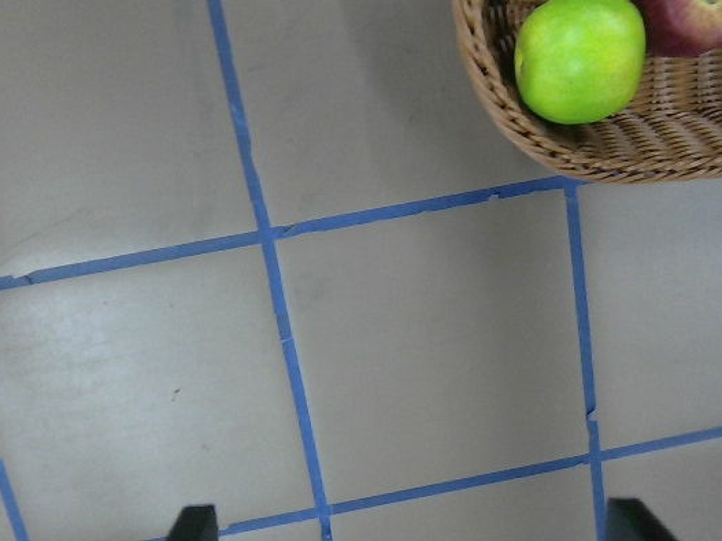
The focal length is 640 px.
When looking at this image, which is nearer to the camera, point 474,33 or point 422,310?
point 474,33

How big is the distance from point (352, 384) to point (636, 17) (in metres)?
0.325

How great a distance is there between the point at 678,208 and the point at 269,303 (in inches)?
12.99

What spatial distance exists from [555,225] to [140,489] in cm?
39.5

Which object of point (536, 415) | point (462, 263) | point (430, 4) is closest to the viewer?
point (430, 4)

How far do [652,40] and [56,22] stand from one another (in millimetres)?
401

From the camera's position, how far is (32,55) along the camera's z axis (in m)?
0.443

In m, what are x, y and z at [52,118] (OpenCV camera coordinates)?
(-0.218, -0.107, 0.452)

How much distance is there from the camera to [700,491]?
559 mm

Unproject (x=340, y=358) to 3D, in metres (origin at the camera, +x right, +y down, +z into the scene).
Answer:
(-0.016, 0.070, 0.506)

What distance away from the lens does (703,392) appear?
53.9cm

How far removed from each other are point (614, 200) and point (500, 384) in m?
0.171

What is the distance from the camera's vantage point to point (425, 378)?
51.6 centimetres

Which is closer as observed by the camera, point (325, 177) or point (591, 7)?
point (591, 7)

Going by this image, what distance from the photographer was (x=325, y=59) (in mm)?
459

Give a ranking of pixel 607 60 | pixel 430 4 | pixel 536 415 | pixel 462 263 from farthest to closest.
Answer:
pixel 536 415 > pixel 462 263 > pixel 430 4 > pixel 607 60

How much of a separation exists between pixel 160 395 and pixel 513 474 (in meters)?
0.300

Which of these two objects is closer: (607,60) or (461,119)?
(607,60)

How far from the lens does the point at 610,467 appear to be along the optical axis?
1.792 feet

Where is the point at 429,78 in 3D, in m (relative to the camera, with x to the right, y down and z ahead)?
(0.050, -0.140, 0.468)

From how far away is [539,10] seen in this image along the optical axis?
16.09 inches

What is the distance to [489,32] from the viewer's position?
17.66 inches

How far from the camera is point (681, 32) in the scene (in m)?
0.404
